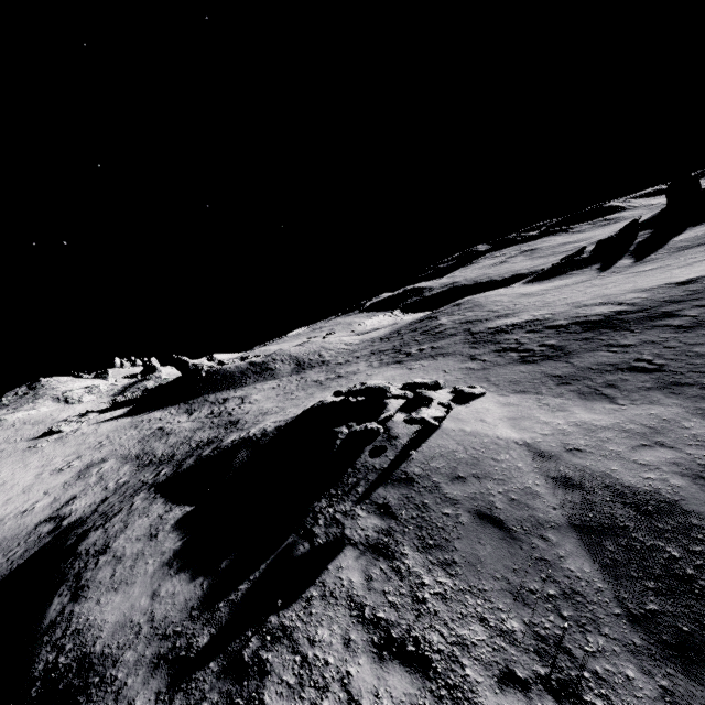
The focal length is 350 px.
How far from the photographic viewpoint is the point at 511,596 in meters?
6.07

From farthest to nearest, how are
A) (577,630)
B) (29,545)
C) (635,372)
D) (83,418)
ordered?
(83,418) → (29,545) → (635,372) → (577,630)

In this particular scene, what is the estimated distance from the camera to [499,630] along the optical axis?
221 inches

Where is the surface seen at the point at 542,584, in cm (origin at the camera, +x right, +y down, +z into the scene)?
(329, 402, 611)

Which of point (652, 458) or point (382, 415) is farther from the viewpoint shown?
point (382, 415)

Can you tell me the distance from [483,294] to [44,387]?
206 feet

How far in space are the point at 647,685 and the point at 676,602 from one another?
1333mm

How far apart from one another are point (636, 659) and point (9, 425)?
184ft

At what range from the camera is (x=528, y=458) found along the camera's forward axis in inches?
346

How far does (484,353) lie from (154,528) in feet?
51.1

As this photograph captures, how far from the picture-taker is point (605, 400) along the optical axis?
10.3m

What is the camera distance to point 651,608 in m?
5.32

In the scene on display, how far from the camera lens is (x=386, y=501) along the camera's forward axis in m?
8.86

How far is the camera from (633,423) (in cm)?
880

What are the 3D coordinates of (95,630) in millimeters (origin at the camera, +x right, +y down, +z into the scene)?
(-5735, 6202, 7859)

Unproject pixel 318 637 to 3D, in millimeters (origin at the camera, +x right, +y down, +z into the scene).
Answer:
(-568, 4812, 5957)

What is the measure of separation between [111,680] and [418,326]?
97.8ft

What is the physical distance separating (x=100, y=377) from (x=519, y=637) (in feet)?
221

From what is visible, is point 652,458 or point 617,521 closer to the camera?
point 617,521

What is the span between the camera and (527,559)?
6.57 metres

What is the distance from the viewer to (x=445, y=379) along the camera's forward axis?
1614cm

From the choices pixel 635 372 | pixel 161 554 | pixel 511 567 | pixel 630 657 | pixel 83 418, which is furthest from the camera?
pixel 83 418
